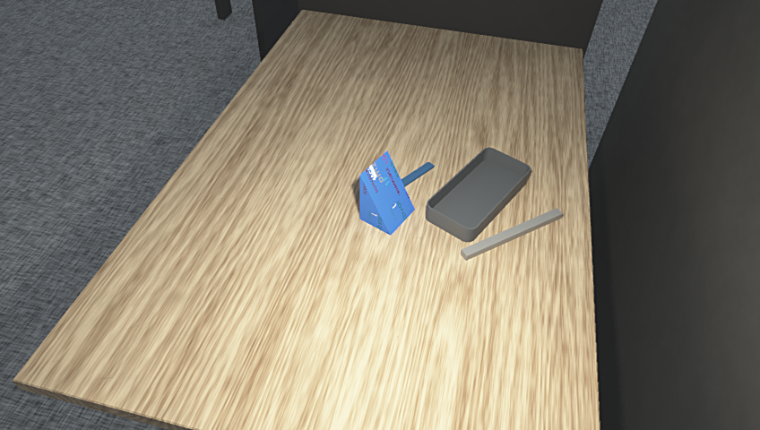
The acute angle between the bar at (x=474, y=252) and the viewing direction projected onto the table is 59°.
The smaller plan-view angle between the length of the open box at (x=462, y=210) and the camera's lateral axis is 51°.
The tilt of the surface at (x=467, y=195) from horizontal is 0°.
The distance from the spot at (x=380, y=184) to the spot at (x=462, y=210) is 6.7 inches.
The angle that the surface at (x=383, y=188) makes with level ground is 58°.
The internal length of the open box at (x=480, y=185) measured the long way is 8.6 inches.
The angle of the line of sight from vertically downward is 44°.
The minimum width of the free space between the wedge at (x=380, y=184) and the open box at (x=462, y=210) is 0.9 inches.
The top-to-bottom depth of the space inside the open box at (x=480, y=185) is 1.2 inches.
